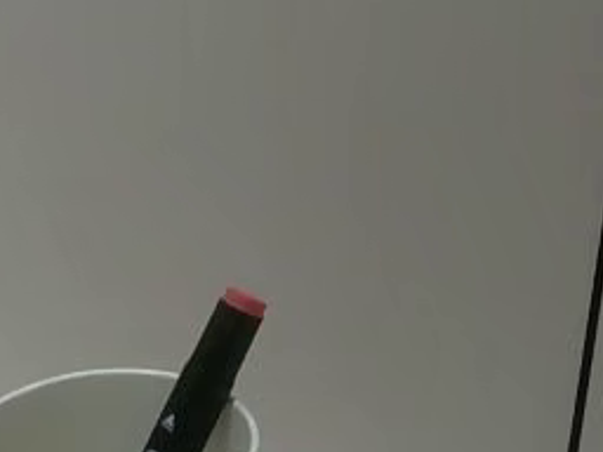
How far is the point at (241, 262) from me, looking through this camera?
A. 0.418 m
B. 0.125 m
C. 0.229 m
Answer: A
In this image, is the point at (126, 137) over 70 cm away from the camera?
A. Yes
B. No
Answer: B
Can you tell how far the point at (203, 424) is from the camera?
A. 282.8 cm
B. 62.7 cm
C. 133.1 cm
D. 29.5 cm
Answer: D
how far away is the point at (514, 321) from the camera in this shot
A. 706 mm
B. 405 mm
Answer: B
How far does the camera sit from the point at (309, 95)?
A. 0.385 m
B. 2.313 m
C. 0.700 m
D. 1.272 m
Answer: A
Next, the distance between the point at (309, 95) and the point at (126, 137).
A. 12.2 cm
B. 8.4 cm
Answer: B
